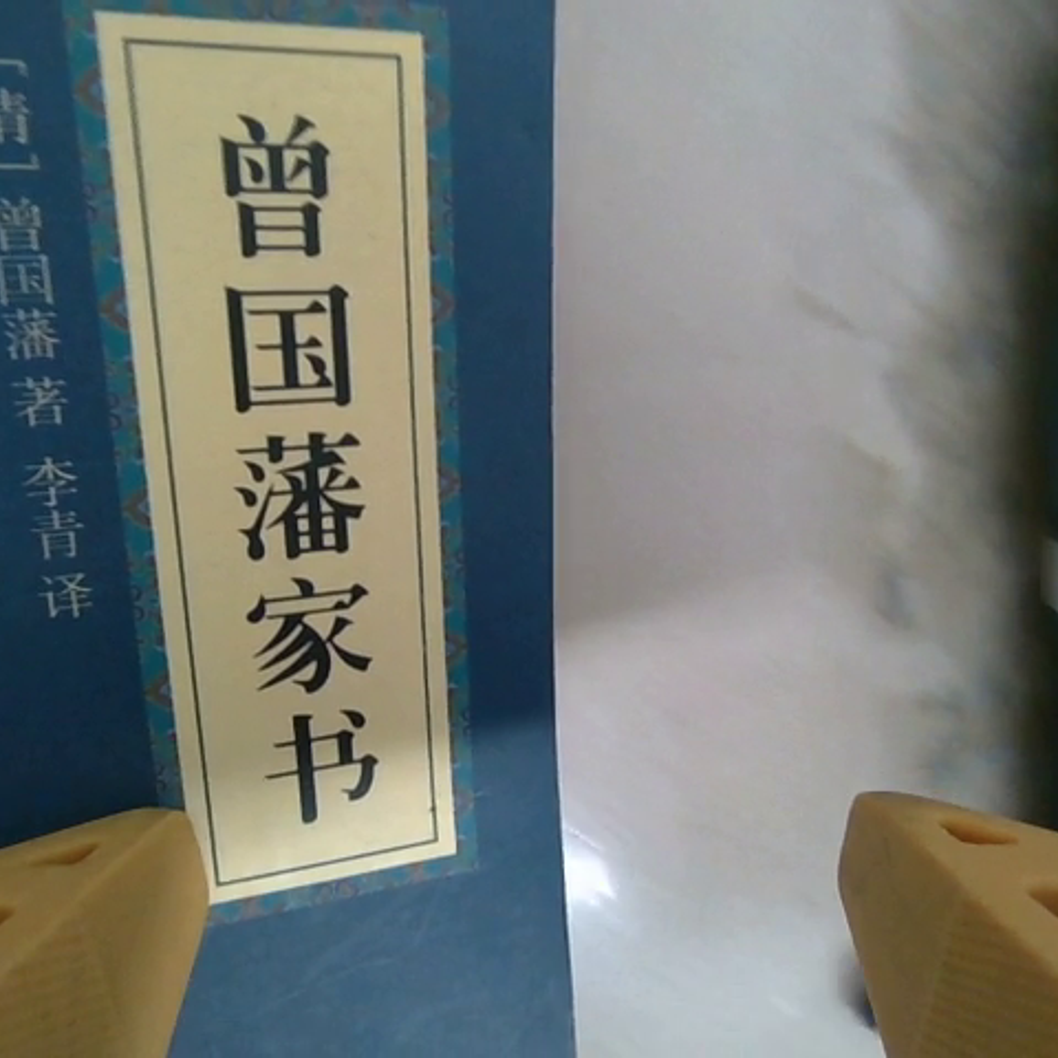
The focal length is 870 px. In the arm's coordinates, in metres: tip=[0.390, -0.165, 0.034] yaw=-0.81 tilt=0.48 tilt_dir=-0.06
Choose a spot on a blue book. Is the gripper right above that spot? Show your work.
Blue book: pixel (3, 441)
Spot straight below the gripper: (492, 811)
Gap right in the image ≈ -0.047 m
Gap up in the image ≈ 0.045 m
Image right, in the arm's axes = (cos(yaw), sin(yaw)) = (cos(-0.81), sin(-0.81)) = (0.689, -0.724)
Image up, in the arm's axes = (-sin(yaw), cos(yaw)) = (0.724, 0.689)
Move = gap right · image right + gap up · image up = -0.047 · (0.689, -0.724) + 0.045 · (0.724, 0.689) = (0.000, 0.065) m
Goal = tip + move = (0.390, -0.165) + (0.000, 0.065) = (0.390, -0.100) m
Distance to move = √(0.000² + 0.065²) = 0.065 m
Lined up (within 0.02 m)? 0.065 ≥ 0.02, so no
